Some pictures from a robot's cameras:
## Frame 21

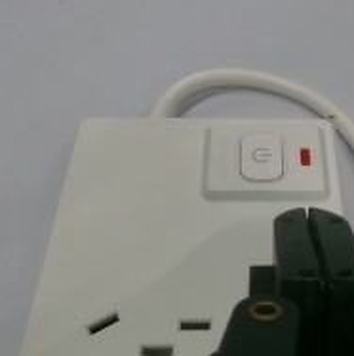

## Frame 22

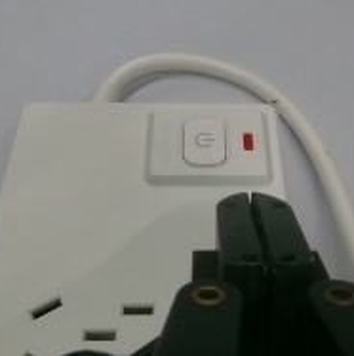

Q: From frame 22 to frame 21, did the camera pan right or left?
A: left
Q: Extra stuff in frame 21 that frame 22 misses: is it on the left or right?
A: left
